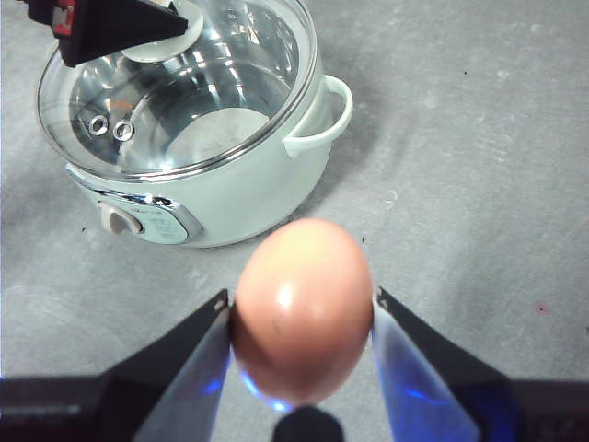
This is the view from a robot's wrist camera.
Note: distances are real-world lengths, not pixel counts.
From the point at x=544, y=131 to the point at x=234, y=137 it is 32 cm.
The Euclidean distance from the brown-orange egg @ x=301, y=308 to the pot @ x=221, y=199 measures 23 cm.
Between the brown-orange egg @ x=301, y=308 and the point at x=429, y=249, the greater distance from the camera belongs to the point at x=429, y=249.
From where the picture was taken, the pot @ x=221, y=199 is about 33 cm away.
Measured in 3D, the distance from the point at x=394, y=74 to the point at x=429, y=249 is 23 cm.
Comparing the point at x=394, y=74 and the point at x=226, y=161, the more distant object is the point at x=394, y=74.
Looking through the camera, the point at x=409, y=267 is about 38 cm away.
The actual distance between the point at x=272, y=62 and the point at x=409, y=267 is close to 24 cm.
